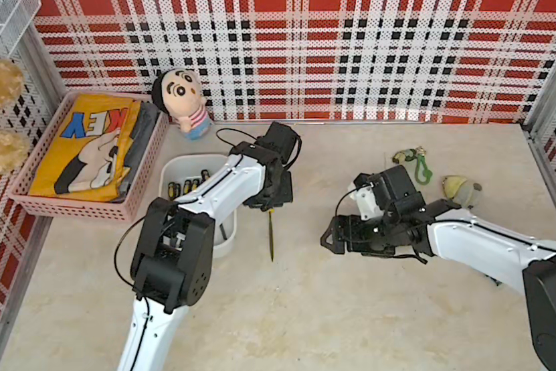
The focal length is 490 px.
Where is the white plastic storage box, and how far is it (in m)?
(176, 167), 1.079 m
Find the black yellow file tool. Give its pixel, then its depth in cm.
(269, 223), 104.7 cm
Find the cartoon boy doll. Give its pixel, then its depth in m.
(176, 92), 1.103 m
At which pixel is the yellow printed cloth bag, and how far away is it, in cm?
(90, 149), 109.1 cm
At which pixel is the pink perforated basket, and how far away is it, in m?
(83, 154), 1.086 m
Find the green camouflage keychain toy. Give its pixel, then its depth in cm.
(399, 157), 115.5 cm
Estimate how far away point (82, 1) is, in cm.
101.8
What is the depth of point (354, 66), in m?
1.175
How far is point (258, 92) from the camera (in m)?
1.234
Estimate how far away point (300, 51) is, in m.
1.138
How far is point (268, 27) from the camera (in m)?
1.083
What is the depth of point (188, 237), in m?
0.629
